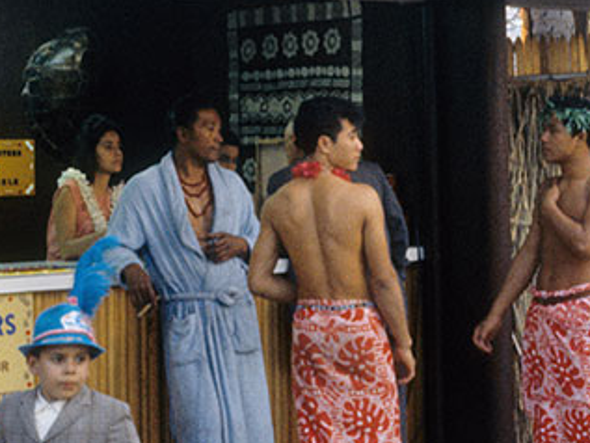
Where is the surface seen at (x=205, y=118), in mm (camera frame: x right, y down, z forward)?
(-363, -421, 6364)

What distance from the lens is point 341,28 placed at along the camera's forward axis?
26.9 feet

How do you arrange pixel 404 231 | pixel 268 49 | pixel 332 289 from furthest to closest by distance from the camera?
pixel 268 49, pixel 404 231, pixel 332 289

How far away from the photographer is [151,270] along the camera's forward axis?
21.2 ft

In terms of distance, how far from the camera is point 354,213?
18.4ft

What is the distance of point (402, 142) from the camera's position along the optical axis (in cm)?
771

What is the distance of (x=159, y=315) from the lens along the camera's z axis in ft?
21.6

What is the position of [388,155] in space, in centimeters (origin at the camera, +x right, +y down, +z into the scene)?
(47, -33, 786)

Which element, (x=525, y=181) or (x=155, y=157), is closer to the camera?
(x=525, y=181)

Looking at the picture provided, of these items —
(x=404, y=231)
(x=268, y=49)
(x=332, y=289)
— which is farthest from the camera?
(x=268, y=49)

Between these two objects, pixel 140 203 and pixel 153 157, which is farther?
pixel 153 157

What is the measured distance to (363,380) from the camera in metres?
5.65

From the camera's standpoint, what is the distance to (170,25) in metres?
10.1

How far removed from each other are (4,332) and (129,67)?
429cm

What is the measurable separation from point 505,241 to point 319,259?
1796 mm

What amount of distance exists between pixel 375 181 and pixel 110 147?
2.39 m

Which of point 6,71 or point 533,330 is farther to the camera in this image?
point 6,71

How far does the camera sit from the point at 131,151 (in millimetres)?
10484

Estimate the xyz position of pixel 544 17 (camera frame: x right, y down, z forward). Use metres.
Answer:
(2.18, -1.78, 13.44)

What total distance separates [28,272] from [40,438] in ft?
7.05

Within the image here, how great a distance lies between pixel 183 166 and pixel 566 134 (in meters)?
1.59

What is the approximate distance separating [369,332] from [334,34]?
2.99 m

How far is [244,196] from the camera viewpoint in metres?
6.62
